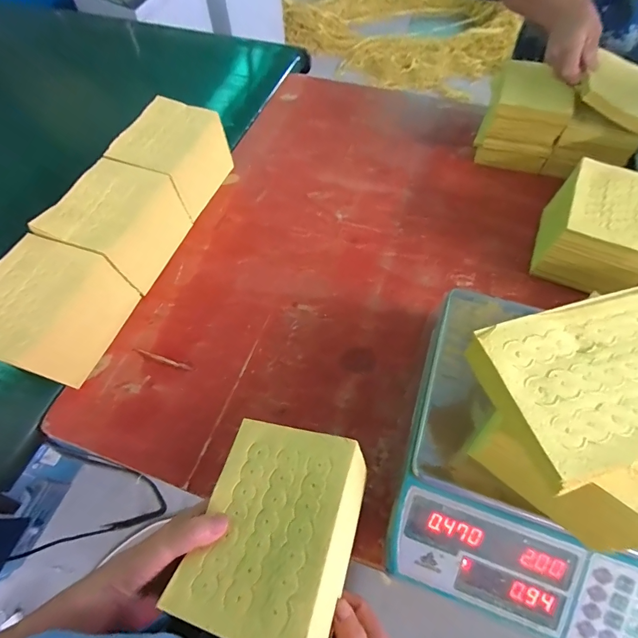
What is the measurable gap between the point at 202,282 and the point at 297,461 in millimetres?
362

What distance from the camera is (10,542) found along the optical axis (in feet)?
1.54

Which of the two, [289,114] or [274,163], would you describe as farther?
[289,114]

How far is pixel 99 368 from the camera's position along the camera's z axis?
0.53 metres

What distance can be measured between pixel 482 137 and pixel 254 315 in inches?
20.90

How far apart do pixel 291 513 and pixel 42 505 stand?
0.98 m

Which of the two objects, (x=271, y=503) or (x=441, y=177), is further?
(x=441, y=177)

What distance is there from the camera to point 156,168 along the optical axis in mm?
574

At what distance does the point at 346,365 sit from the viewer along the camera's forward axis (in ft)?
1.69

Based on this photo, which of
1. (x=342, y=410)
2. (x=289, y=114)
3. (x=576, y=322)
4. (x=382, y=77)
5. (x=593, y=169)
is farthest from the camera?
(x=382, y=77)

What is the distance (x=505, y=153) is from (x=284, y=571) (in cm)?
73.1

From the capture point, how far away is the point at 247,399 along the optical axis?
0.50 m

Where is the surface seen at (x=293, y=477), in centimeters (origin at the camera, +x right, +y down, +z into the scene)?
(-2.3, 14.2, 33.1)

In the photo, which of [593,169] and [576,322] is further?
[593,169]

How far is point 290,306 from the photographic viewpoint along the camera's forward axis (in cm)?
57.1

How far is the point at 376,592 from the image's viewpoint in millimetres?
1192

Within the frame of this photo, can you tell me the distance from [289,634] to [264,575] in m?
0.04

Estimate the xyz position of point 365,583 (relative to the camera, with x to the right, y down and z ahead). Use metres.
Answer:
(0.153, 0.870, 1.216)

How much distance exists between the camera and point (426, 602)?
1167 mm

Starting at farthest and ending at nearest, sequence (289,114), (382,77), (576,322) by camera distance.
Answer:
(382,77) > (289,114) > (576,322)

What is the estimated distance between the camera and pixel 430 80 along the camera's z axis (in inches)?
92.93

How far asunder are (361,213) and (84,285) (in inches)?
17.63

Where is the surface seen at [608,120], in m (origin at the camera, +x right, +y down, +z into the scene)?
(0.466, -0.319, 0.597)
